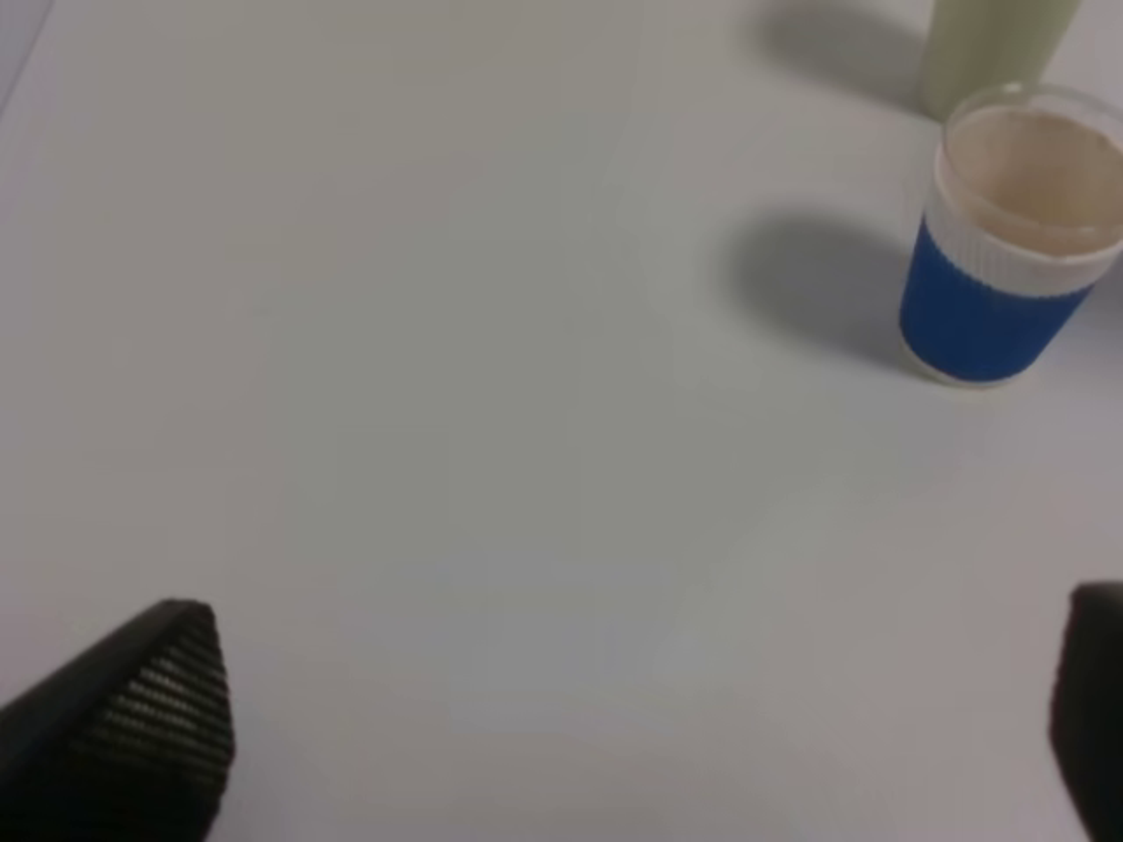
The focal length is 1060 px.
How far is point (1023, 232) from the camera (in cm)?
33.6
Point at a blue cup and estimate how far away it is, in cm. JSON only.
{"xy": [1020, 237], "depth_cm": 33.7}
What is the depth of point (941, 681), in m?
0.349
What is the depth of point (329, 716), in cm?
34.4
